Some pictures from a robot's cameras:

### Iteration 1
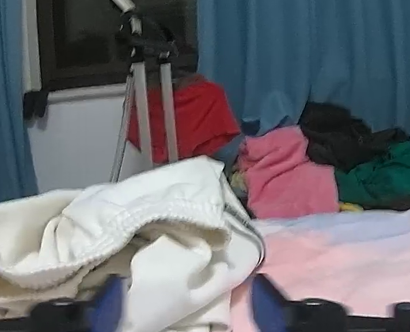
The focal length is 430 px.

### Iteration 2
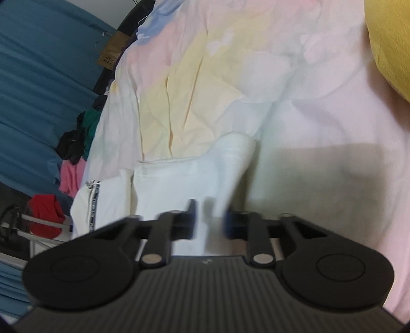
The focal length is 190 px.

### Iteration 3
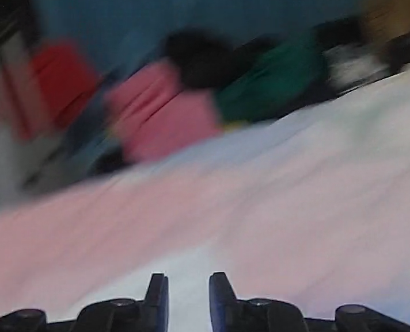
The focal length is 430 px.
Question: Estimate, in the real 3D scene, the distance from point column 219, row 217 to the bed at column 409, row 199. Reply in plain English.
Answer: Roughly 0.22 metres.

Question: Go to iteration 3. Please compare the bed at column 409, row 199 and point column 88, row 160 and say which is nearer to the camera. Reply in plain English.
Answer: Closer: the bed at column 409, row 199

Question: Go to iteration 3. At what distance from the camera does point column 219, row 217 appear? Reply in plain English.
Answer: The camera is 0.49 metres from point column 219, row 217.

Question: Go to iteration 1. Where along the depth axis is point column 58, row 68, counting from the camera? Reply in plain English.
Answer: Estimated at 1.89 metres.

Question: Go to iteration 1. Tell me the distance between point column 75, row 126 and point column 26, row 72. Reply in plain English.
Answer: Best guess: 0.36 metres.

